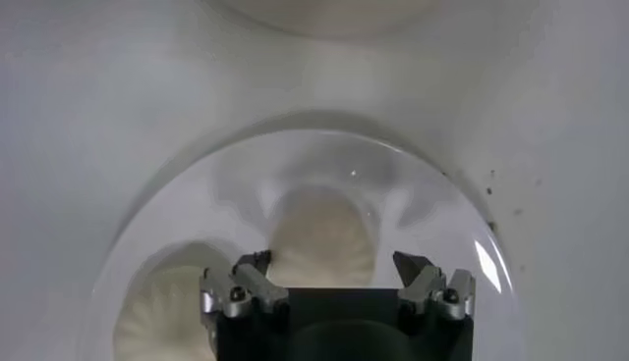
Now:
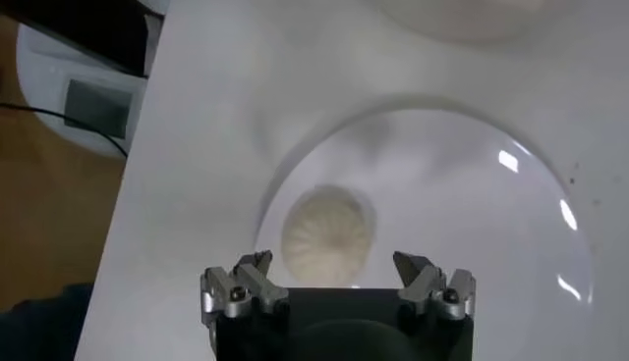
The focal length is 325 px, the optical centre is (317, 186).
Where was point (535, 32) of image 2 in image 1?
[425, 20]
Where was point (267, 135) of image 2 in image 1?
[100, 185]
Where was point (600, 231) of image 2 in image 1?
[528, 245]
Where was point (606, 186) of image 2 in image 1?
[528, 192]
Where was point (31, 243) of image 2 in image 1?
out of view
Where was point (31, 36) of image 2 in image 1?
out of view
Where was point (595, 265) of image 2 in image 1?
[527, 287]
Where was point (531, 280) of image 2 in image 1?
hidden
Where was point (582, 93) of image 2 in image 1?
[488, 87]
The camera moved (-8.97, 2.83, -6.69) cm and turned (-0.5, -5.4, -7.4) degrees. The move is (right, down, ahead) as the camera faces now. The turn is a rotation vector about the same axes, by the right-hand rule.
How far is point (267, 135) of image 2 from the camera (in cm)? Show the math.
In image 1: (100, 185)
Lens distortion: small
With the camera's turn undone = (100, 185) rotated by (0.5, 5.4, 7.4) degrees = (144, 158)
Shift in x = 144 - 267 = -123 px
Pixels from centre = 144 - 317 = -173 px
Depth = (focal length × move right - pixels from centre × move ahead) / shift = (325 × (-8.97) - (-173) × (-6.69)) / (-123) = (-2915.25 - 1157.37) / (-123) = -4072.62 / (-123) = 33.1 cm
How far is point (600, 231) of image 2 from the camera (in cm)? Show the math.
In image 1: (528, 245)
Lens distortion: small
With the camera's turn undone = (528, 245) rotated by (0.5, 5.4, 7.4) degrees = (564, 277)
Shift in y = 277 - 231 = 46 px
Pixels from centre = 277 - 186 = 91 px
Depth = (focal length × move down - pixels from centre × move ahead) / shift = (325 × 2.83 - 91 × (-6.69)) / 46 = (919.75 - (-608.79)) / 46 = 1528.54 / 46 = 33.2 cm
